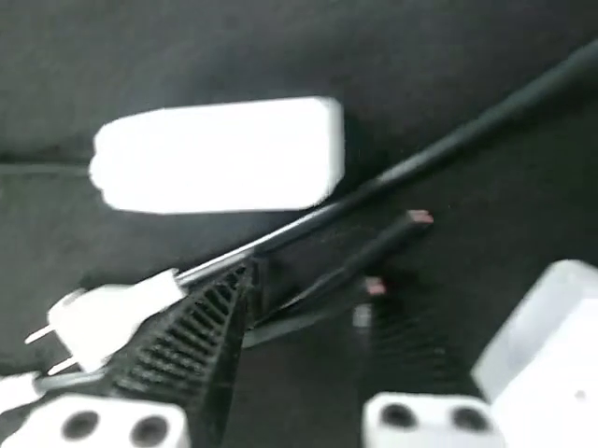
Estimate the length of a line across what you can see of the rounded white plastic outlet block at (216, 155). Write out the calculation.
Physical size ≈ 2.2 cm
Opposite edges: (215, 105), (218, 211)
Size in pixels = sqrt((218 - 215)^2 + (211 - 105)^2) = 106 px
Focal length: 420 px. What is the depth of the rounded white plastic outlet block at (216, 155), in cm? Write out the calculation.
Distance from the camera = focal length * physical size / size in pixels = 420 * 2.2 / 106 = 8.7 cm
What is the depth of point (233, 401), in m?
0.14
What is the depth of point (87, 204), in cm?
12.5
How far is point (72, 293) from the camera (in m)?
0.14
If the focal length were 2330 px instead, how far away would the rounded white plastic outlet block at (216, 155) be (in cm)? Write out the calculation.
Distance from the camera = focal length * physical size / size in pixels = 2330 * 2.2 / 106 = 48.4 cm
